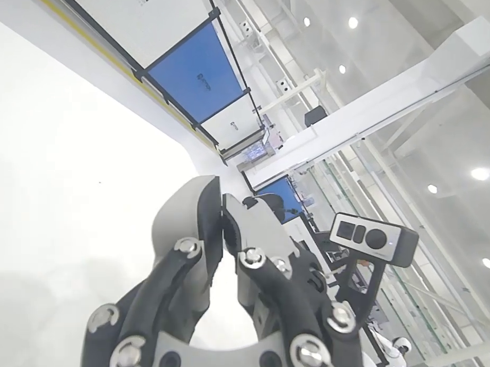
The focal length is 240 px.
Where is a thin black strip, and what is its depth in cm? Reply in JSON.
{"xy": [214, 14], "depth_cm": 193.1}
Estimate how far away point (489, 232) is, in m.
2.894
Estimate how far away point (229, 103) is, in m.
2.809
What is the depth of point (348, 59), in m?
3.784
